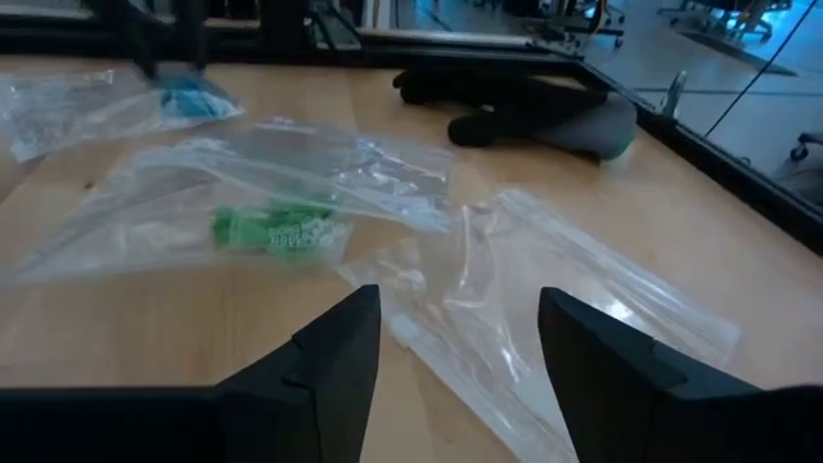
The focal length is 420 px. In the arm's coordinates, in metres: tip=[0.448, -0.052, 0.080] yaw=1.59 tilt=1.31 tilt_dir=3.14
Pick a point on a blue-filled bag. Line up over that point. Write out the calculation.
Blue-filled bag: at (67, 109)
Spot straight below the gripper: (421, 457)
Gap right in the image ≈ -0.278 m
Gap up in the image ≈ 0.238 m
Image right, in the arm's axes = (cos(yaw), sin(yaw)) = (cos(1.59), sin(1.59)) = (-0.019, 1.000)
Image up, in the arm's axes = (-sin(yaw), cos(yaw)) = (-1.000, -0.019)
Move = gap right * image right + gap up * image up = -0.278 * (-0.019, 1.000) + 0.238 * (-1.000, -0.019) = (-0.233, -0.283) m
New position = tip + move = (0.448, -0.052) + (-0.233, -0.283) = (0.215, -0.335) m
Length of the move = sqrt((-0.233)^2 + (-0.283)^2) = 0.367 m
Lined up before moving (within 0.02 m)? 0.367 >= 0.02, so no
